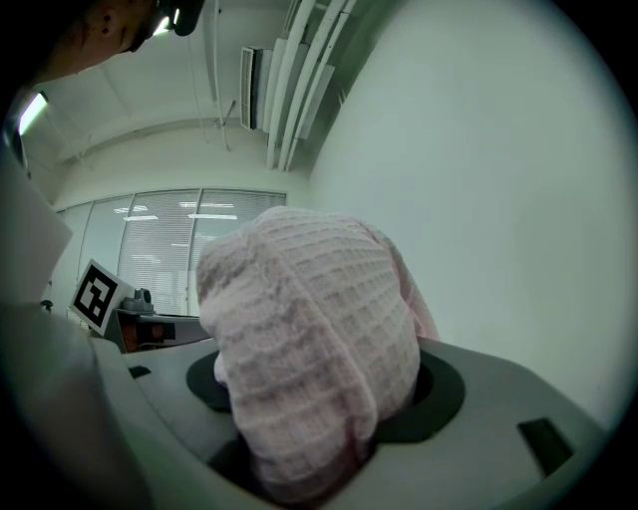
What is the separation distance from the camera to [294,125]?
46.03 inches

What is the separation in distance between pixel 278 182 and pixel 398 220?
5.481ft

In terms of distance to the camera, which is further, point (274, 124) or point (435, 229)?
point (274, 124)

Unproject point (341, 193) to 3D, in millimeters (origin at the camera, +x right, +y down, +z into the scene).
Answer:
(139, -451, 1017)

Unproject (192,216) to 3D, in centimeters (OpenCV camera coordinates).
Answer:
(-149.8, -46.9, 140.0)

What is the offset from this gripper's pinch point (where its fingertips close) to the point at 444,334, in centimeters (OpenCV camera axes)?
(38.8, 18.8, 25.4)

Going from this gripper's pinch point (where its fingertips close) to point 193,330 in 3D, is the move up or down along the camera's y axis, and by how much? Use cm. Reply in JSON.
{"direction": "down", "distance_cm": 27.1}

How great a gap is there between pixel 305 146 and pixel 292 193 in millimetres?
814

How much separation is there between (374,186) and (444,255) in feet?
1.559

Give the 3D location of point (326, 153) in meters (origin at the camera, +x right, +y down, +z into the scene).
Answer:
(0.045, -0.995, 1.282)

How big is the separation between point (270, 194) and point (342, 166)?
1.076 metres

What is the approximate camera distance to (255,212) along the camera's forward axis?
1.652 metres

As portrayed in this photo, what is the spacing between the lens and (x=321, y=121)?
146.8 centimetres

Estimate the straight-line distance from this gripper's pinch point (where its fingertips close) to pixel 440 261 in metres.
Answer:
0.477

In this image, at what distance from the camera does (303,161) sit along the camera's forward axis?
1.893 meters

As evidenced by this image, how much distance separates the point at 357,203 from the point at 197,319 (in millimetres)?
1004

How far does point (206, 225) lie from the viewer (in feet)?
4.812

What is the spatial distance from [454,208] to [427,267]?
205mm

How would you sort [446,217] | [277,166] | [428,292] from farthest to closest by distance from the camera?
[277,166] > [428,292] > [446,217]

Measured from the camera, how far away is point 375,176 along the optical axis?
678 mm

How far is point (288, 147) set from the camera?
1.441 meters

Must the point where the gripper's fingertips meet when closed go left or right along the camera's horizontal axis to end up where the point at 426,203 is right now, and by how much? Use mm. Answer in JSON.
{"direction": "right", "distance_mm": 361}

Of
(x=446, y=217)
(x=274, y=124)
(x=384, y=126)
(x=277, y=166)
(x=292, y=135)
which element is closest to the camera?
(x=446, y=217)

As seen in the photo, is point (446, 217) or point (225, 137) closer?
point (446, 217)

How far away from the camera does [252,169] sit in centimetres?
166.8

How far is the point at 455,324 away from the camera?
0.333m

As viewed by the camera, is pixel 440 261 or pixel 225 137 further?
pixel 225 137
